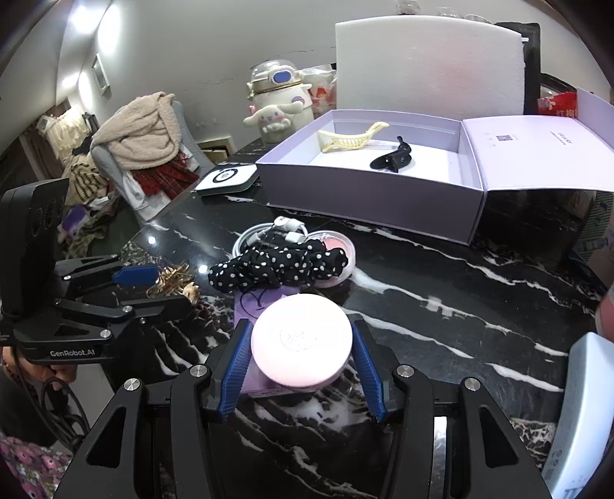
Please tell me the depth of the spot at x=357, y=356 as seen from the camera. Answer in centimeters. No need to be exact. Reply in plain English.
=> Roughly 10 centimetres.
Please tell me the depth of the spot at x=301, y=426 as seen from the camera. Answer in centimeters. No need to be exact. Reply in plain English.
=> Roughly 12 centimetres.
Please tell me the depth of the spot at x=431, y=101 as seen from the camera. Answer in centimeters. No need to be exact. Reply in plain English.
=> Roughly 27 centimetres.
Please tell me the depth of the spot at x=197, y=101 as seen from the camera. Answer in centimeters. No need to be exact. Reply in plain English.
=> Roughly 82 centimetres.
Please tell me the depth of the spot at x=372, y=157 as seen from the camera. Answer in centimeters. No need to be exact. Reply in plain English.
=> Roughly 31 centimetres.
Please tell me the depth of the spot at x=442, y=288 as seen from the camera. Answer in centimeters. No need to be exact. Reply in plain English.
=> Roughly 16 centimetres.
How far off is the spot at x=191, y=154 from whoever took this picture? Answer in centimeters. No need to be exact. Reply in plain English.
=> Roughly 84 centimetres.
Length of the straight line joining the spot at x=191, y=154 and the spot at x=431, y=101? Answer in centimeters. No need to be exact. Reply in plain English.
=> My estimate is 91 centimetres.
